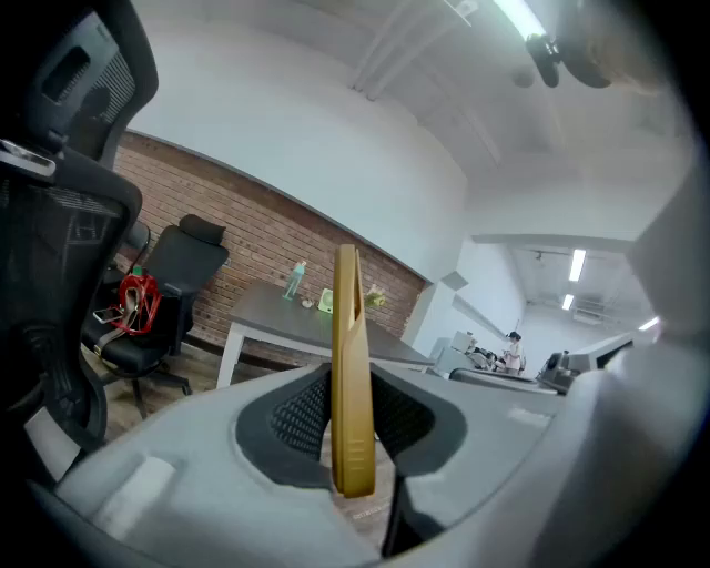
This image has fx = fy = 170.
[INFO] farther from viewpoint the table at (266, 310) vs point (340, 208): Point (340, 208)
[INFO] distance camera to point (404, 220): 156.3cm
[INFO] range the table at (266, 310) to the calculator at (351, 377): 72.5cm
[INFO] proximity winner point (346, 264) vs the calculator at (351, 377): The calculator at (351, 377)
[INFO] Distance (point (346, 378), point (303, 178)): 137.0cm
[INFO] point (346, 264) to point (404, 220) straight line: 164.1cm
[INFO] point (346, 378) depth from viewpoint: 8.9cm
